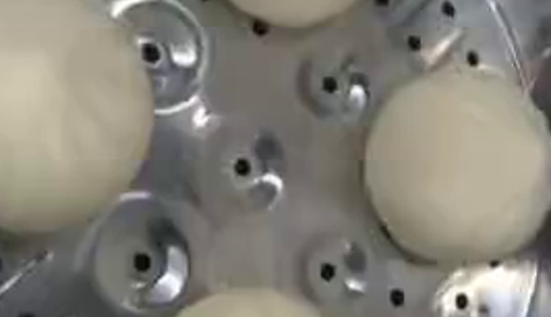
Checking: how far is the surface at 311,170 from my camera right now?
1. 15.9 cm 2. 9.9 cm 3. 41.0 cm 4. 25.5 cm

4

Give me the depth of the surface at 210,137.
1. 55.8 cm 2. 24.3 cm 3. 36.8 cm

2

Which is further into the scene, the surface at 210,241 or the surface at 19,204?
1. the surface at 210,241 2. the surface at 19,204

1

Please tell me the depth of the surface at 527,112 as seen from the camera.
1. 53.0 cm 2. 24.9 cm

2

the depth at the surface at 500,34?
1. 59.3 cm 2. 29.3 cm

2

